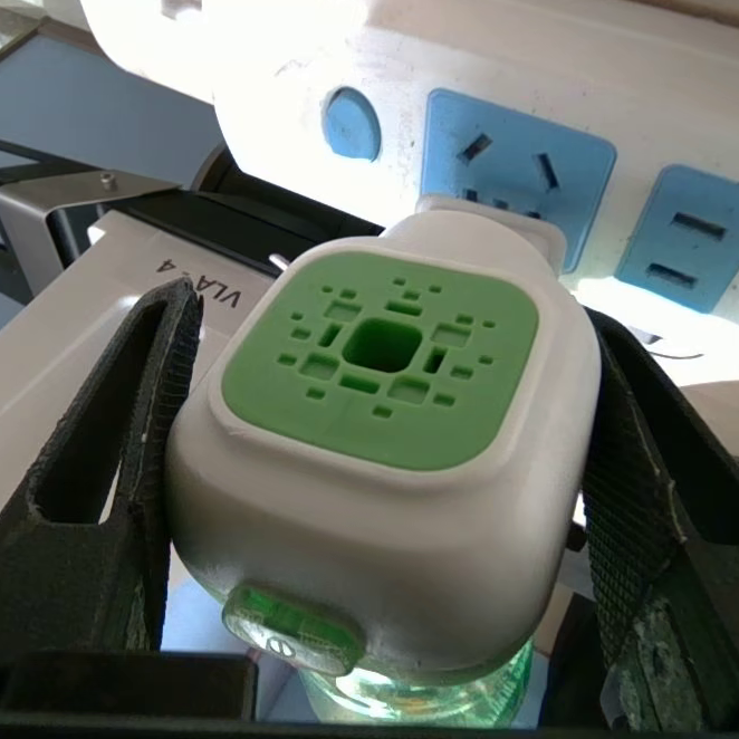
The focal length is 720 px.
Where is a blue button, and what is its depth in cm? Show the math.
Position in the image: (352, 121)
Edges: (348, 156), (358, 92)
Size in pixels = √((358 − 348)² + (156 − 92)²) = 65 px
Physical size ≈ 1.5 cm
Distance from the camera = focal length × physical size / size in pixels = 720 × 1.5 / 65 = 16.6 cm
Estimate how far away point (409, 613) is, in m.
0.080
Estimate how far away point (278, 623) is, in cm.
8.5
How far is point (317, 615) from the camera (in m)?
0.086
